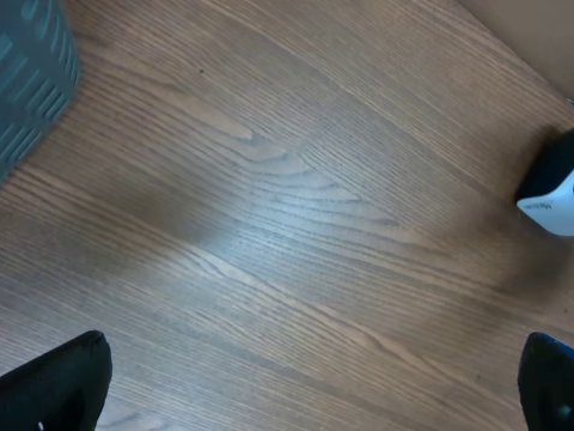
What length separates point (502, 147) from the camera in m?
0.460

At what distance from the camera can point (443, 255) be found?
1.467 feet

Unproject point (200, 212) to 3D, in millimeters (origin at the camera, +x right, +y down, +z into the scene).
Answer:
(-82, -3, 374)

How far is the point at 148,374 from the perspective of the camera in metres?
0.371

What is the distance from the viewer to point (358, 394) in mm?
429

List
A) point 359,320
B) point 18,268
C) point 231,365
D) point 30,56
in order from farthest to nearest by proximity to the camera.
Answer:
1. point 359,320
2. point 231,365
3. point 18,268
4. point 30,56

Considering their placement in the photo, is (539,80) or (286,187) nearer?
(286,187)

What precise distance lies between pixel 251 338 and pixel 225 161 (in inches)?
7.01

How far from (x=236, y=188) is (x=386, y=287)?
0.655ft

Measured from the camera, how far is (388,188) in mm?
423

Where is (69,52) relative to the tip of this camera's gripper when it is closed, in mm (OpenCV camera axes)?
(-157, -149, 186)

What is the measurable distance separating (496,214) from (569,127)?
0.536 feet

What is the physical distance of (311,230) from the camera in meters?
0.403

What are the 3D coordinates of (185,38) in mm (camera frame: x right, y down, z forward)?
(-92, -162, 361)

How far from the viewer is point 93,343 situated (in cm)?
9.2

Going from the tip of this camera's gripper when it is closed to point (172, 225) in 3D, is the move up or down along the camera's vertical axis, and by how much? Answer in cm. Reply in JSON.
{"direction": "up", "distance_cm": 2.4}

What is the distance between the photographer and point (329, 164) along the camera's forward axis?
40.4cm

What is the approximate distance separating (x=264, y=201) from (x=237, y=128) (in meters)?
0.075

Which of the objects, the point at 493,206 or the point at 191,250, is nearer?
the point at 191,250

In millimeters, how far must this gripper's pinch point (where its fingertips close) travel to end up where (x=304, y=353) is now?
334

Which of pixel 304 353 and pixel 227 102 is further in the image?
pixel 304 353

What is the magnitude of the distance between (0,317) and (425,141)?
442 mm

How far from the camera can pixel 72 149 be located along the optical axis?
1.126 ft

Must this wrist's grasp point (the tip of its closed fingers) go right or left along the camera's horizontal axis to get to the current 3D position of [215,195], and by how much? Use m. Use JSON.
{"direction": "left", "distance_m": 0.072}

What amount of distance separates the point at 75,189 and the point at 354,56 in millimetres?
297

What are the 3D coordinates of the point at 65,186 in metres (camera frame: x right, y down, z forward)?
(-0.190, -0.025, 0.343)

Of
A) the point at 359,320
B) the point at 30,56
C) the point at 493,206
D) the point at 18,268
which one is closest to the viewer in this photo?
the point at 30,56
